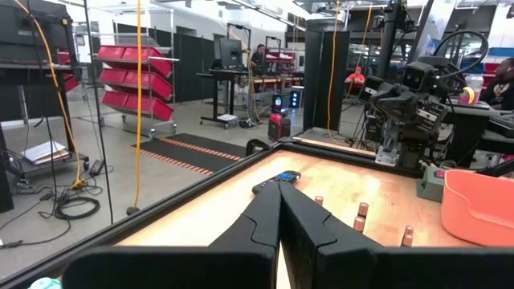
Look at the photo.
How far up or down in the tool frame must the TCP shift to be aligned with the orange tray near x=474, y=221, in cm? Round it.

It's 18 cm down in the gripper's frame.

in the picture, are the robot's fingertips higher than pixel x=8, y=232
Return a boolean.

True.

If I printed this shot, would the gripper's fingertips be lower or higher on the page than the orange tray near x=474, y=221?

The gripper's fingertips are higher in the shot.

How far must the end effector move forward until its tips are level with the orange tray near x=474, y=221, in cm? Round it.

22 cm from the fingertips.

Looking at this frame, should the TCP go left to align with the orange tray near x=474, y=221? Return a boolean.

False

